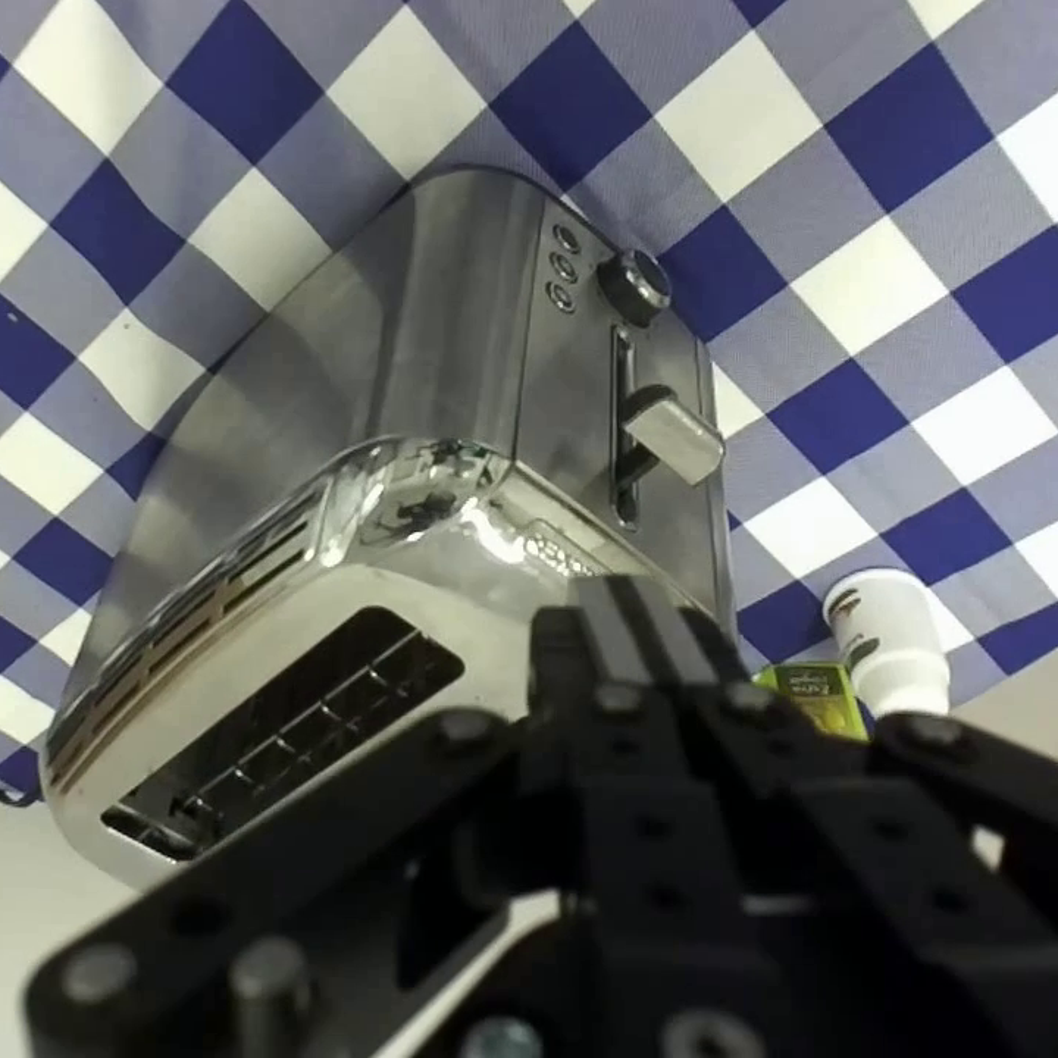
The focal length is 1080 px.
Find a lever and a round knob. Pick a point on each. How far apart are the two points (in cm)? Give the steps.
Lever: at (676, 438), depth ≈ 31.3 cm
Round knob: at (635, 284), depth ≈ 35.7 cm
Gap in the image plane ≈ 5.5 cm
Depth gap = 35.7 - 31.3 = 4.4 cm
Distance = √(gap in the image plane² + depth gap²) = √(5.5² + 4.4²) = 7.0 cm
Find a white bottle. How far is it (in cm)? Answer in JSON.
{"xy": [888, 637], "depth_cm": 46.9}
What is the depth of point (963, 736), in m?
0.121
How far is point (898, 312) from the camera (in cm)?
41.2
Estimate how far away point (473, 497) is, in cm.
27.4
